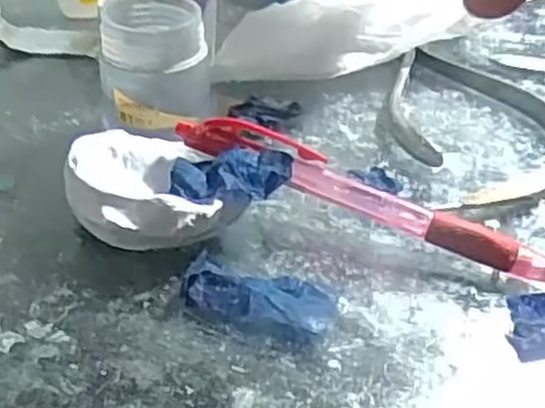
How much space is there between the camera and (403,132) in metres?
0.29

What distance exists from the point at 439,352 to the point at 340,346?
28mm

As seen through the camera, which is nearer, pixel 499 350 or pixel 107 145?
pixel 499 350

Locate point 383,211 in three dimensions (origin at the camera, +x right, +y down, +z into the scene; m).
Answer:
(0.036, 0.002, 0.243)

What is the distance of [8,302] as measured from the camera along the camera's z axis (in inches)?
8.87

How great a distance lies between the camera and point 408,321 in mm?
223

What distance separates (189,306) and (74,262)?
4.3 cm

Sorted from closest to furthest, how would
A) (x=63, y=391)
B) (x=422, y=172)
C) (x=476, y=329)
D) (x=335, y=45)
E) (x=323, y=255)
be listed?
(x=63, y=391)
(x=476, y=329)
(x=323, y=255)
(x=422, y=172)
(x=335, y=45)

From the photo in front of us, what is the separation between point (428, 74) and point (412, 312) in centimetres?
15.5

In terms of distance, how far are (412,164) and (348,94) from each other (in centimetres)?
5.7

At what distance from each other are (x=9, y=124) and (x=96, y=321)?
12.0 cm

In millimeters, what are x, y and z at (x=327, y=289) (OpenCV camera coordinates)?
(17, 26, 231)

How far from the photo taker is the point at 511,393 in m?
0.20

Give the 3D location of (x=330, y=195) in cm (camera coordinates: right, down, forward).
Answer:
(1.9, -0.3, 24.8)

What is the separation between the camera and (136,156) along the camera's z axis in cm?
26.3

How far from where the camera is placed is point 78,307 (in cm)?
22.4

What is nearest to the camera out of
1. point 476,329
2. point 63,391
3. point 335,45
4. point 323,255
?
point 63,391

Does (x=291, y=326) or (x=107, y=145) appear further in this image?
(x=107, y=145)

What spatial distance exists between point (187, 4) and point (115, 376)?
14.7cm

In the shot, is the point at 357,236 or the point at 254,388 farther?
the point at 357,236

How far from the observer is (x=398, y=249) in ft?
0.81

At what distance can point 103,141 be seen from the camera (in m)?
0.26

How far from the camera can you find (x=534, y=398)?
199 mm
